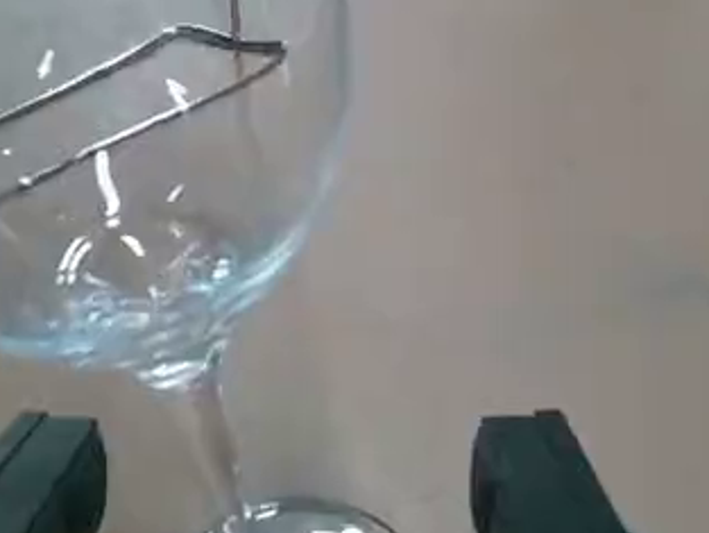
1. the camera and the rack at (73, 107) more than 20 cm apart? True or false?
False.
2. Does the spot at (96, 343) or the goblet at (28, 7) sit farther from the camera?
The spot at (96, 343).
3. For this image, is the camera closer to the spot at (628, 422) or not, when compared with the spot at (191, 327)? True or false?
False.
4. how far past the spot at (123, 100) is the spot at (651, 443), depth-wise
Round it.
13 cm.
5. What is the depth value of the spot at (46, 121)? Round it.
10 cm.
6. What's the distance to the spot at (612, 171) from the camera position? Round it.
33 cm.
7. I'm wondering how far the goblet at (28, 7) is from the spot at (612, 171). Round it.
27 cm.
